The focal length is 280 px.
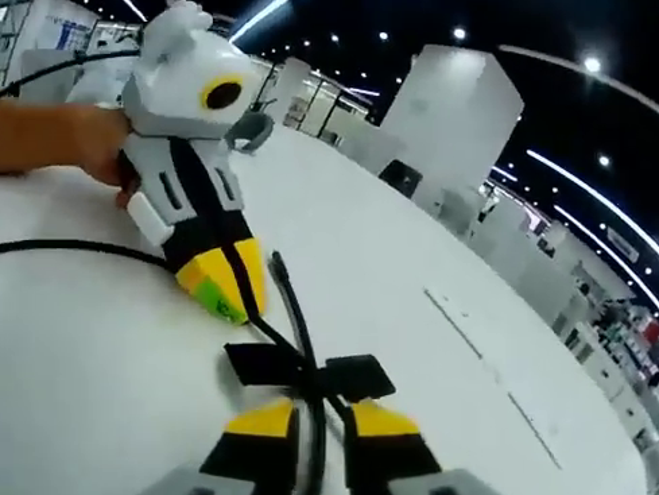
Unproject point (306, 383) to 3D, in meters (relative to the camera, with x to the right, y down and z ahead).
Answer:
(-0.012, 0.075, 0.143)

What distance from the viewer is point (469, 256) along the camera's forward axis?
0.785 m

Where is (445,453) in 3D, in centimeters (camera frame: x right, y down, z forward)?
(7.8, 13.3, 13.8)

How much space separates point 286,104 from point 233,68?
6.574 metres

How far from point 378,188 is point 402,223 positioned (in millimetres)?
366

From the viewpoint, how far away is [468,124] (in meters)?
2.486

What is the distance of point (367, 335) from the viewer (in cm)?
21.7

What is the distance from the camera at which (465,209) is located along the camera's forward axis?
7.757ft

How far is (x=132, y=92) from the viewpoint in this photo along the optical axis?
0.390 ft

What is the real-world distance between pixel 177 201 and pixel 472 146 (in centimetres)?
319.5

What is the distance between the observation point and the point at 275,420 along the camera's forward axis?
8.2cm

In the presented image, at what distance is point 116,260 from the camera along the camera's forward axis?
14.9 cm

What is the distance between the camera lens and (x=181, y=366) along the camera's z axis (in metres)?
0.118

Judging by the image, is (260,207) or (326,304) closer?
(326,304)

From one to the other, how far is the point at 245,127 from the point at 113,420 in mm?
592

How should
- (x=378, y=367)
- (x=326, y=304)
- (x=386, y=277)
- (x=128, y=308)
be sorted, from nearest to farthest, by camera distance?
(x=128, y=308) → (x=378, y=367) → (x=326, y=304) → (x=386, y=277)

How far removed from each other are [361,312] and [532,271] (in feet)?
2.946

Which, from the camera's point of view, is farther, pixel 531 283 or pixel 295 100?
pixel 295 100

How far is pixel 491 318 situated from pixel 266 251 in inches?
14.98

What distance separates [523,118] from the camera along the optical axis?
3.310 metres

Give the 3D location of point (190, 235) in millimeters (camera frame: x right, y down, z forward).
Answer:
(-77, -8, 144)

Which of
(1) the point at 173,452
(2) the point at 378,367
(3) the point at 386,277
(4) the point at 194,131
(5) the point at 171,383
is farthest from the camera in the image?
(3) the point at 386,277

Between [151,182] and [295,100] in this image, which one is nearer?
[151,182]
